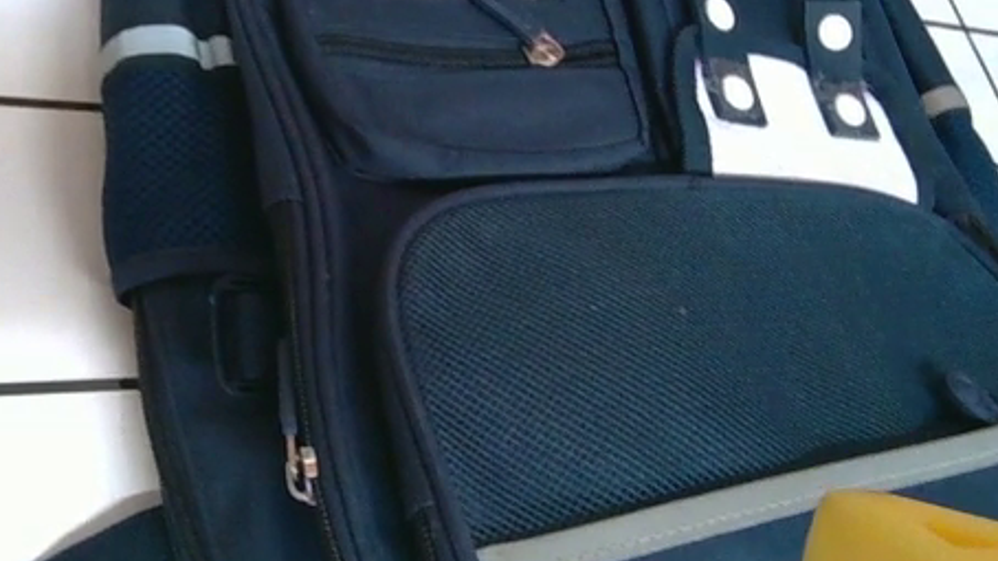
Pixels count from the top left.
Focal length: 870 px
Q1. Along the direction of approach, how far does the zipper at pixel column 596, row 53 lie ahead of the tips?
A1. around 22.2cm

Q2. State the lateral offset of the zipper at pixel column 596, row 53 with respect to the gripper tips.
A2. right 7.5cm

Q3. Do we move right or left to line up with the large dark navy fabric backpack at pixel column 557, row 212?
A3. right

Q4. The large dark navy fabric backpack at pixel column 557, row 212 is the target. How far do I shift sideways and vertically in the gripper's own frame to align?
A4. right 5.0cm and down 3.5cm

